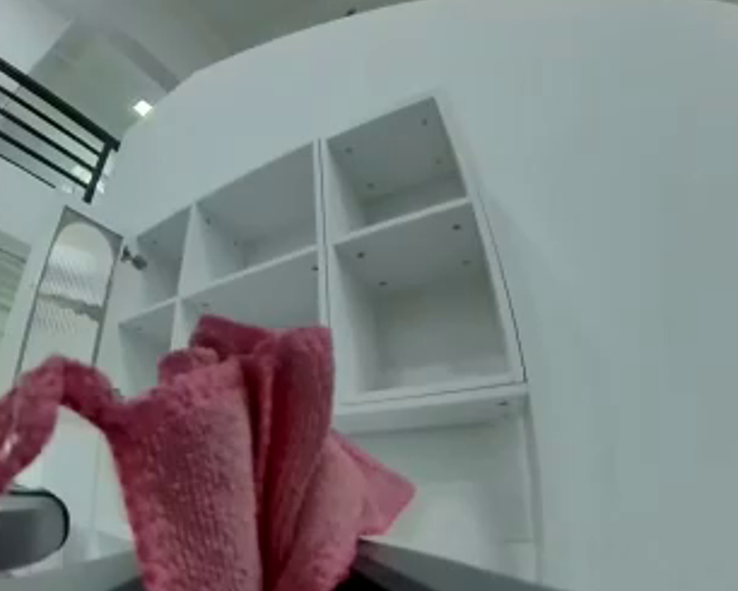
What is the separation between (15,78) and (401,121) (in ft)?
10.34

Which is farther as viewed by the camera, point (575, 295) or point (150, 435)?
point (575, 295)

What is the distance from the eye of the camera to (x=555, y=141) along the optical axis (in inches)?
34.47

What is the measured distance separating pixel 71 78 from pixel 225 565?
15.139ft

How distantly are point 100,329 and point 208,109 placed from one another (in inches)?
58.00

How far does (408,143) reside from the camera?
2.782 ft

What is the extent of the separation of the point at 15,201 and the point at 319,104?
5.929 ft

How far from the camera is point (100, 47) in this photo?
279.9cm

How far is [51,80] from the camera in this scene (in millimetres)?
2554

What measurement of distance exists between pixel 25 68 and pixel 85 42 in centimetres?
95.7

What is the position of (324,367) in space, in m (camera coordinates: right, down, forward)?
(-0.011, 0.018, 0.088)

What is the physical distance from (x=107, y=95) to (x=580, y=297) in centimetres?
449.0

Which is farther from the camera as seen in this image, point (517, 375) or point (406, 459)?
point (406, 459)

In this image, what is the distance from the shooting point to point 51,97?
2.06 m

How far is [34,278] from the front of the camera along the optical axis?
674mm

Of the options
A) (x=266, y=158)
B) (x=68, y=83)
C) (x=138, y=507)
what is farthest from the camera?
(x=68, y=83)

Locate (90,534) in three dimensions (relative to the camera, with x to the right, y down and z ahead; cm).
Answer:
(-69.7, 60.9, 62.8)

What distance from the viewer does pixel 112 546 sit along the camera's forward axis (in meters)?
0.60

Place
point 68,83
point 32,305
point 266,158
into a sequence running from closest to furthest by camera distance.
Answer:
1. point 32,305
2. point 266,158
3. point 68,83

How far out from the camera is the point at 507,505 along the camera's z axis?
0.59 metres

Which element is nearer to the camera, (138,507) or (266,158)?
(138,507)

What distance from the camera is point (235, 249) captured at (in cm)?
106.5

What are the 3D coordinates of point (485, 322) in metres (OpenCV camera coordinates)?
(0.237, 0.050, 0.750)
